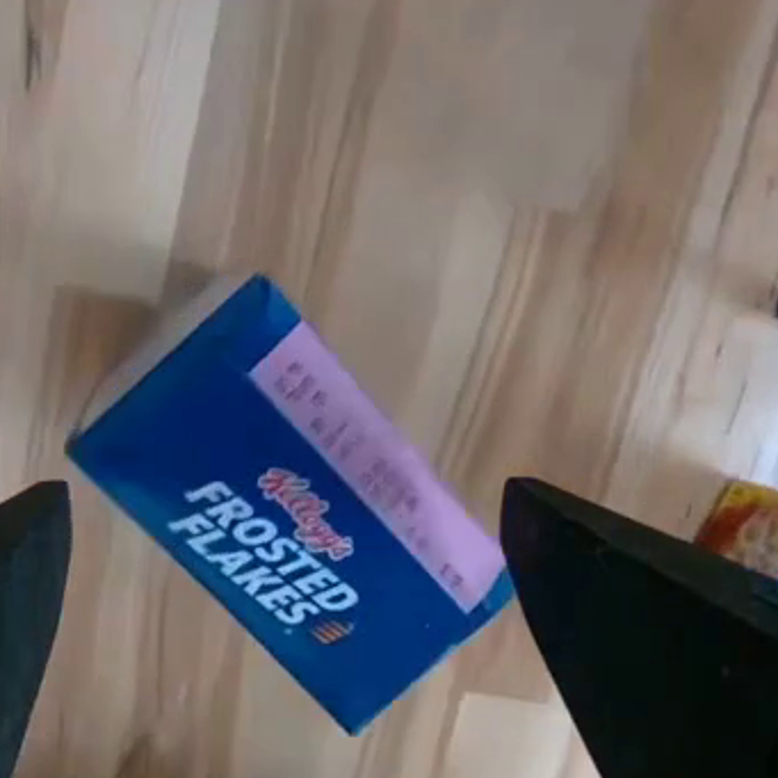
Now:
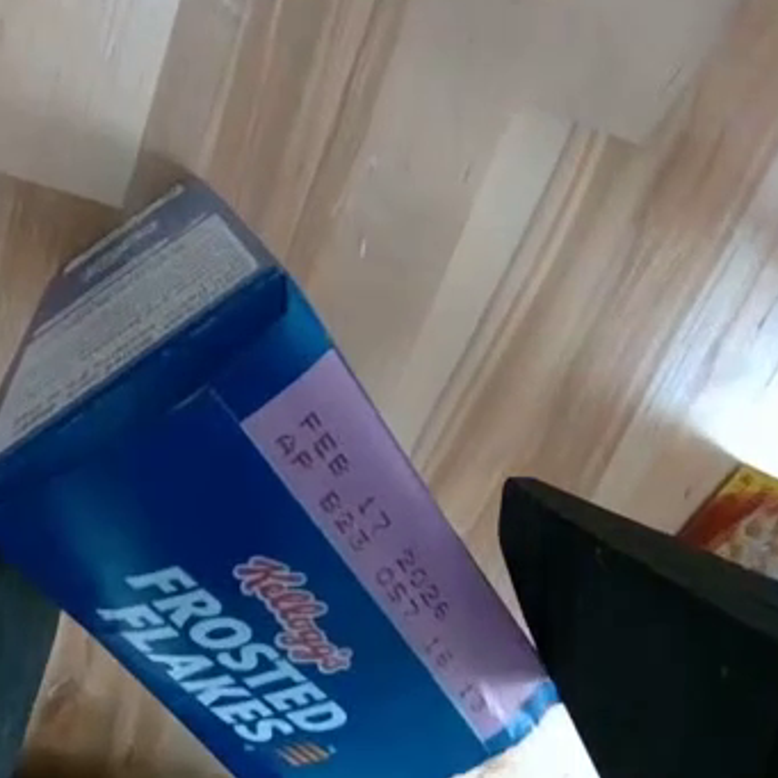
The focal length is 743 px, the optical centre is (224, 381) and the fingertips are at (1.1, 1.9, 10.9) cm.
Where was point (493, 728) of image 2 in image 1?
[473, 602]
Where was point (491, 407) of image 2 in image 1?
[491, 442]
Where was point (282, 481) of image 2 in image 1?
[280, 412]
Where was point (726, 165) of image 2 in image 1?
[653, 223]
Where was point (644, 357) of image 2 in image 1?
[620, 388]
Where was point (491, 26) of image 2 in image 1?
[435, 138]
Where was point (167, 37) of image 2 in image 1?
[184, 170]
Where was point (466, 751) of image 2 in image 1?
[453, 621]
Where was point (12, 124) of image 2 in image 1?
[71, 251]
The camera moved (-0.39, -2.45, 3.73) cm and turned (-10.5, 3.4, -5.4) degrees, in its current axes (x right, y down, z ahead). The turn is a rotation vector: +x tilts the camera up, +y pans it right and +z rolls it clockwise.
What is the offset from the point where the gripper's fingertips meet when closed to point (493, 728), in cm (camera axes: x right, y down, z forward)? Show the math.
In image 1: (473, 602)
Lens distortion: small
Corrected for the turn = (473, 602) rotated by (10.5, -3.4, 5.4) degrees = (402, 477)
Disparity in y = 477 - 728 = -251 px
Pixels from centre = 477 - 381 = 96 px
Depth = (focal length · move down - pixels from centre · move ahead) / disparity = (743 · (-2.45) - 96 · 3.73) / (-251) = (-1820.35 - 358.08) / (-251) = -2178.43 / (-251) = 8.7 cm
Right of the camera = (x - centre x) · depth / focal length = (493 - 224) · 8.7 / 743 = 3.1 cm
Down from the camera = (y - centre y) · depth / focal length = (728 - 381) · 8.7 / 743 = 4.1 cm
Offset = (right, down, depth) - fingertips = (3.1, 4.1, 8.7) - (1.1, 1.9, 10.9) = (2.0, 2.2, -2.2) cm
Would closing now pinch that exact spot? maybe
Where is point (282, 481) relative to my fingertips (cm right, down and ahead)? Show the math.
In image 1: (280, 412)
Lens distortion: small
Corrected for the turn = (280, 412) rotated by (10.5, -3.4, 5.4) degrees = (239, 278)
Disparity in y = 278 - 481 = -203 px
Pixels from centre = 278 - 381 = -103 px
Depth = (focal length · move down - pixels from centre · move ahead) / disparity = (743 · (-2.45) - (-103) · 3.73) / (-203) = (-1820.35 - (-384.19)) / (-203) = -1436.16 / (-203) = 7.1 cm
Right of the camera = (x - centre x) · depth / focal length = (282 - 224) · 7.1 / 743 = 0.6 cm
Down from the camera = (y - centre y) · depth / focal length = (481 - 381) · 7.1 / 743 = 1.0 cm
Offset = (right, down, depth) - fingertips = (0.6, 1.0, 7.1) - (1.1, 1.9, 10.9) = (-0.5, -0.9, -3.8) cm
Would closing now pinch that exact spot? no
